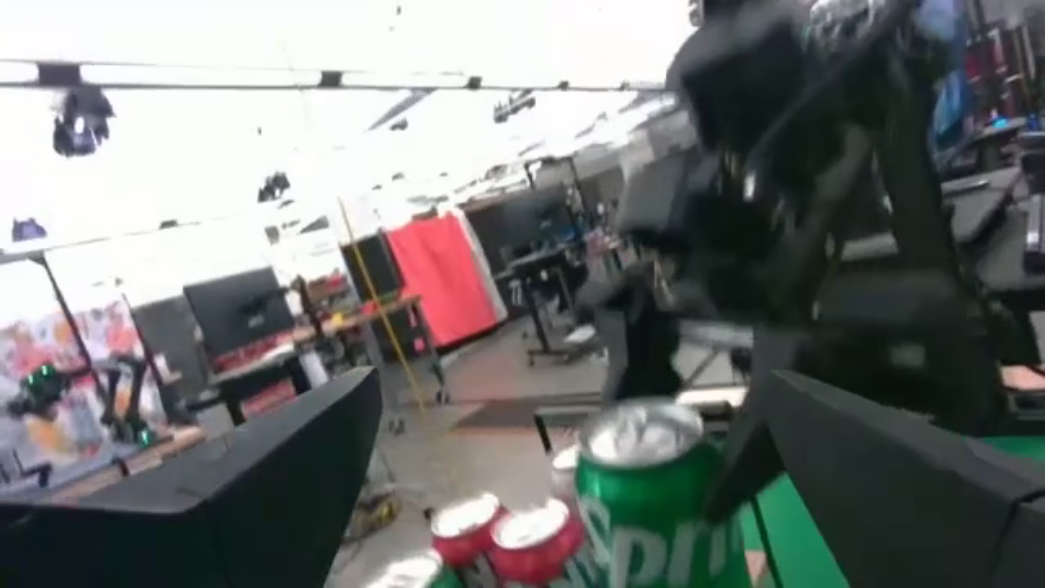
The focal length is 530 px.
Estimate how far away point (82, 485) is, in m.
2.23
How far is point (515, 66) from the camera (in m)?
4.40
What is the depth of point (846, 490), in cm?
8.4
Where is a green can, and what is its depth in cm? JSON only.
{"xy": [650, 463], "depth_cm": 19.7}
